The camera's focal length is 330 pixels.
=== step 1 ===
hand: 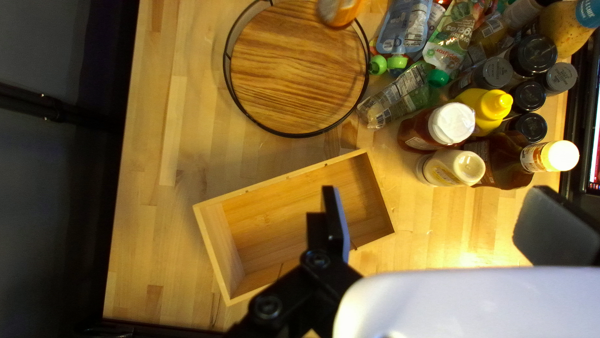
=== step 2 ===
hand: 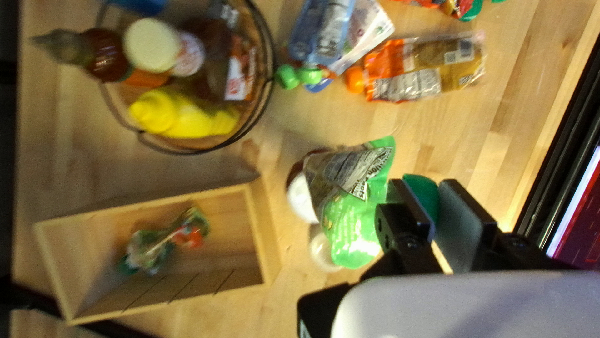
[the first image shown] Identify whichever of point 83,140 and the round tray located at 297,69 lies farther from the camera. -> point 83,140
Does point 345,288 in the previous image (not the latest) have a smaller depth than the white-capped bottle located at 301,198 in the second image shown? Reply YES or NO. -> YES.
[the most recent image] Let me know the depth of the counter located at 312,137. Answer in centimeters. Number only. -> 45.5
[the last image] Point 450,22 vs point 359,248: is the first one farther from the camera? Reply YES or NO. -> YES.
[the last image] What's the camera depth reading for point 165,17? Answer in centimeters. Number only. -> 43.6
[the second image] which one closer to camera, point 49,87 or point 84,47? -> point 84,47
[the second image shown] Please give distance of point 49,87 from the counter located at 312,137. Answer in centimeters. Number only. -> 43.1
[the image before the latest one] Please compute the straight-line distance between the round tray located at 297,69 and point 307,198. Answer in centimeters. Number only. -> 21.9
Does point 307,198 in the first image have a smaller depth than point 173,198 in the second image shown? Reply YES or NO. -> NO.
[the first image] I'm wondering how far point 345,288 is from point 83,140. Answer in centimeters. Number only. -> 77.3
